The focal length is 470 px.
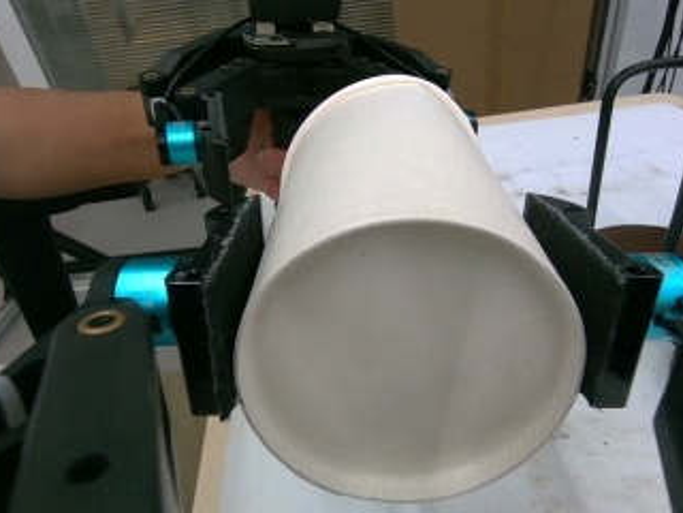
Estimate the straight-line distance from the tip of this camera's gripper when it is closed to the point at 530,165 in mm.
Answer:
404

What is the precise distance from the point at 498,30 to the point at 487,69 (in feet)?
0.46

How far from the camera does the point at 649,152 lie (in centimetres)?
45.4

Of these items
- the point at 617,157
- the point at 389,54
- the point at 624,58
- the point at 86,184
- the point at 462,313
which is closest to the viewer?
the point at 462,313

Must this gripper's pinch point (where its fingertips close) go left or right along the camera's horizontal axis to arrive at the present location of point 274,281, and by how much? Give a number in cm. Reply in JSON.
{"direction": "left", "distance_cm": 2.2}

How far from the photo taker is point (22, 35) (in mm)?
1788

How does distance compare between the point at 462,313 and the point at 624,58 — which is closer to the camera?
the point at 462,313

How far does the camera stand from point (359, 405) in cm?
7.9

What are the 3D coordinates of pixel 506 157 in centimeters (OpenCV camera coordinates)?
(17.5, -10.5, 48.4)

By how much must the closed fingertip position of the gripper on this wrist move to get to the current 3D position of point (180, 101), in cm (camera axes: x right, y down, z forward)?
(-7.1, -6.3, 5.8)

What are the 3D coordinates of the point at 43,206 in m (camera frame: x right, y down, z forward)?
(-0.269, -0.045, 0.426)

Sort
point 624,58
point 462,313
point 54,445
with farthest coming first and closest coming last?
point 624,58
point 462,313
point 54,445

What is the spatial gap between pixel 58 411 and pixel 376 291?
0.139ft

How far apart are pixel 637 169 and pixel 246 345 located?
0.47 m

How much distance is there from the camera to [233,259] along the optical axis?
8.3 cm

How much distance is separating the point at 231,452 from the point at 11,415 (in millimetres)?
180

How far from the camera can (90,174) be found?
37.8cm

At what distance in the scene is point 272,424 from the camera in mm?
81

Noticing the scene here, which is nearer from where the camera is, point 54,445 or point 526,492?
point 54,445

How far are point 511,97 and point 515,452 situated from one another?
2022 mm

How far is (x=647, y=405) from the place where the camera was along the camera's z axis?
0.22 metres

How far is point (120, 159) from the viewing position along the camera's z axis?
0.37m

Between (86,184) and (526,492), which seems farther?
(86,184)

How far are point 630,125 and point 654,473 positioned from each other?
1.483 feet

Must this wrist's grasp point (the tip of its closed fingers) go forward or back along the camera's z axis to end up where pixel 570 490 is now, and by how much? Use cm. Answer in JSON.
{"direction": "forward", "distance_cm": 8.4}

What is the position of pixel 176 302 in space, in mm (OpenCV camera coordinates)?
(-26, 7, 73)

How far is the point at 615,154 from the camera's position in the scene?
0.46 metres
